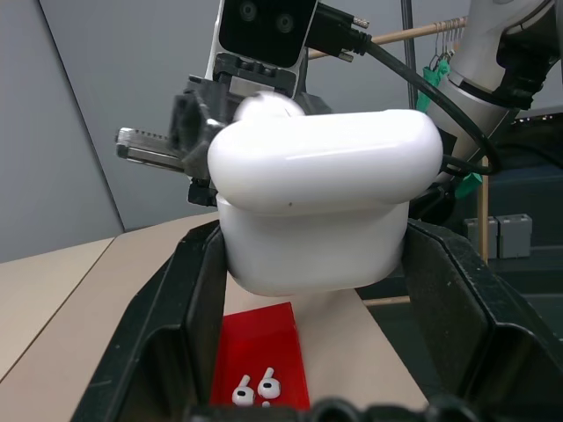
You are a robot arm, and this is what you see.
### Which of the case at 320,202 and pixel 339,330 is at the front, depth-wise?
the case at 320,202

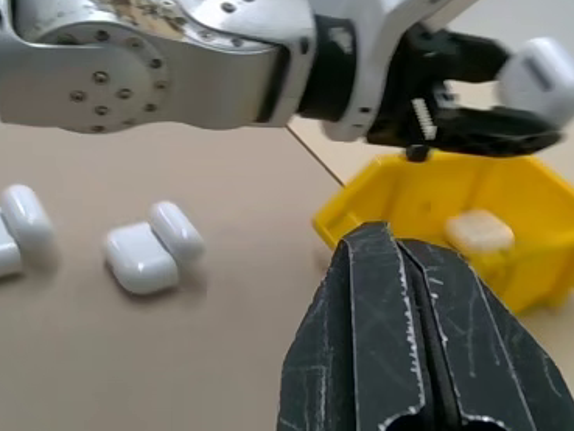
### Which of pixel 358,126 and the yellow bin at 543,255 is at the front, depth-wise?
pixel 358,126

